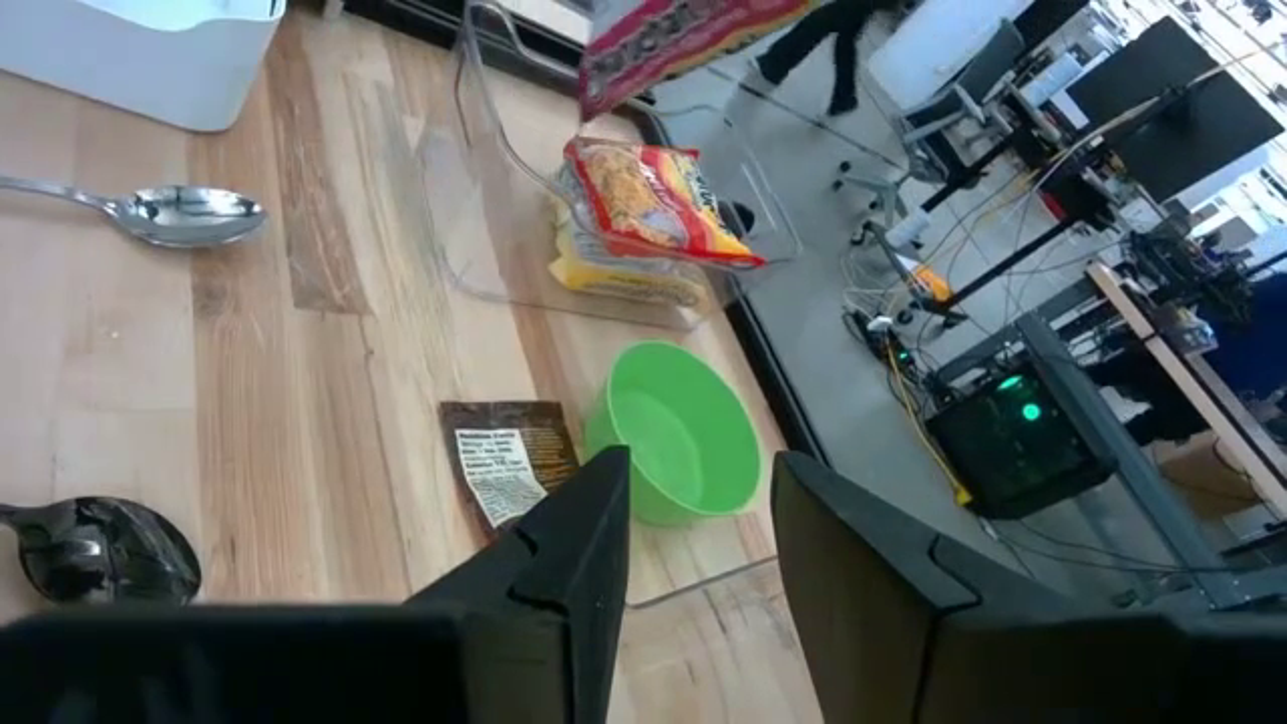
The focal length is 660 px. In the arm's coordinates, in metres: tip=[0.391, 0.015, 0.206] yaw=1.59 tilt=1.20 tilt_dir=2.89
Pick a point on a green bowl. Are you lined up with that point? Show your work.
Green bowl: at (668, 411)
Going straight down, the gripper lands: below the picture
Error right in the picture ≈ 0.153 m
Error up in the picture ≈ 0.231 m
Picture right, in the arm's axes = (cos(yaw), sin(yaw)) = (cos(1.59), sin(1.59)) = (-0.019, 1.000)
Picture up, in the arm's axes = (-sin(yaw), cos(yaw)) = (-1.000, -0.019)
Move = error right × picture right + error up × picture up = 0.153 × (-0.019, 1.000) + 0.231 × (-1.000, -0.019) = (-0.234, 0.149) m
New position = tip + move = (0.391, 0.015) + (-0.234, 0.149) = (0.157, 0.164) m
Distance to move = √((-0.234)² + 0.149²) = 0.277 m
Lined up (within 0.02 m)? 0.277 ≥ 0.02, so no
